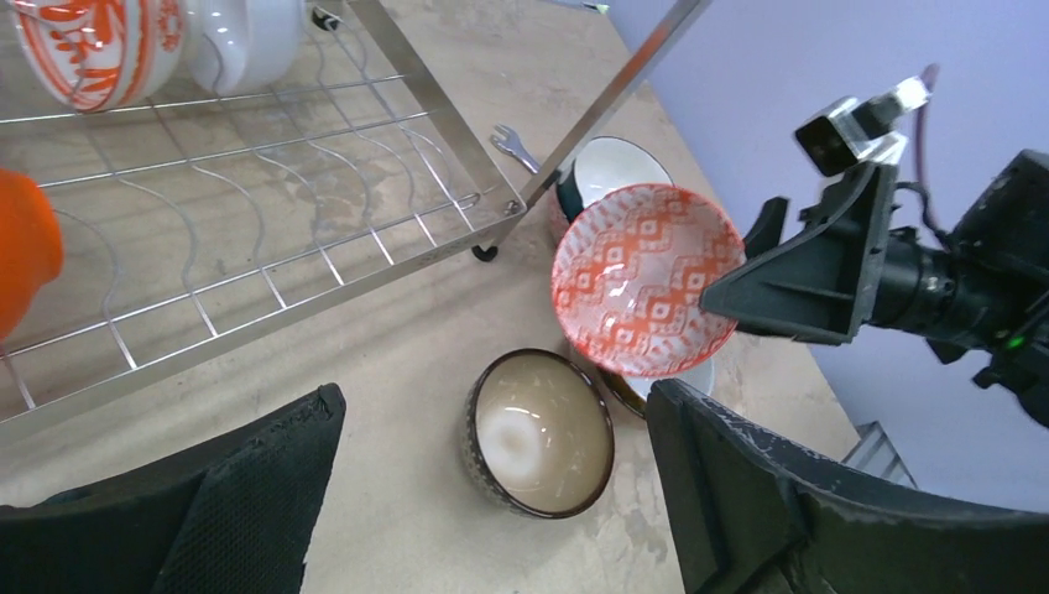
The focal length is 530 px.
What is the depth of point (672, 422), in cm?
13.7
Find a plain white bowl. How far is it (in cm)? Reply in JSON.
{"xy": [252, 27], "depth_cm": 29.9}
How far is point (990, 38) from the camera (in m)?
0.534
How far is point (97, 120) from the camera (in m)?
0.339
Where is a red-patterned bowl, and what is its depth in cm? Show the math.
Location: (650, 246)
Endpoints: (633, 375), (659, 185)
Apparent size = √((659 - 633)² + (375 - 185)²) = 192 px
Real size ≈ 11.8 cm
Depth = focal length · real size / apparent size = 530 · 11.8 / 192 = 32.6 cm
